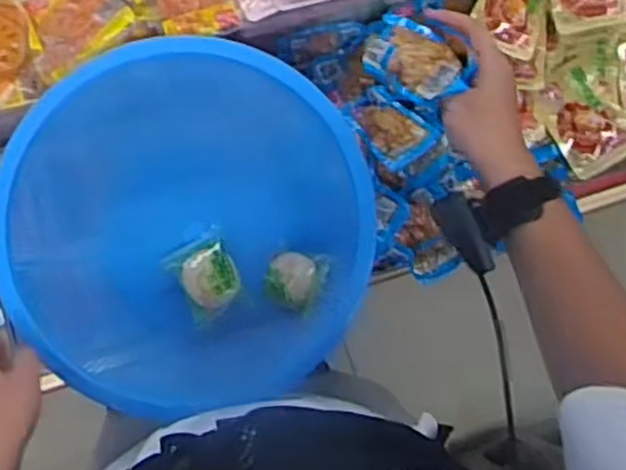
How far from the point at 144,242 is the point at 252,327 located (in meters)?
0.149

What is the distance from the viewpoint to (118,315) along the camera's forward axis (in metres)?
0.820

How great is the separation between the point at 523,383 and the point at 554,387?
0.119ft

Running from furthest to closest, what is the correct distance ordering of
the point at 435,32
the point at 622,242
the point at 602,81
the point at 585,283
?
1. the point at 622,242
2. the point at 602,81
3. the point at 435,32
4. the point at 585,283

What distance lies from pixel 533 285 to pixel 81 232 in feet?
1.517

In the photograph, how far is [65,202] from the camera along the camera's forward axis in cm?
80.3

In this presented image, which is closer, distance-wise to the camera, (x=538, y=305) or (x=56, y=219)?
(x=538, y=305)

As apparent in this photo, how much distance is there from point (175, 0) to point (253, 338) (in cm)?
33.9

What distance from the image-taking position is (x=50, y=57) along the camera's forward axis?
746 millimetres

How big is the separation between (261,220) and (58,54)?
10.03 inches

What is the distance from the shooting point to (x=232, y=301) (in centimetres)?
79.8

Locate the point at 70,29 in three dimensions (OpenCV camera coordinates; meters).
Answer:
(-0.230, -0.195, 0.736)

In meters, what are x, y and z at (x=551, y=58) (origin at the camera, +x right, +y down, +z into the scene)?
(0.247, -0.183, 0.812)

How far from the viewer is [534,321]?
617 mm

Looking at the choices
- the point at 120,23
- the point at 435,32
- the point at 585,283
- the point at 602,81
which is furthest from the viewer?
the point at 602,81

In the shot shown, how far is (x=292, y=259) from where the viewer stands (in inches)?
30.91

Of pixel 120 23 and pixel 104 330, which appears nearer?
pixel 120 23

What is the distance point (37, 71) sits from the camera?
29.94 inches

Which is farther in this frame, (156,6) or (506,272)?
(156,6)

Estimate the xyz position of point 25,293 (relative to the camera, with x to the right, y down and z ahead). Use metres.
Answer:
(-0.298, 0.061, 0.803)

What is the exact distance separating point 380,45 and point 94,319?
41.5cm

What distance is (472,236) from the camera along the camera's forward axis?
63.5cm

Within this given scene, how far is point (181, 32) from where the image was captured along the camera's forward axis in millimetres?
749
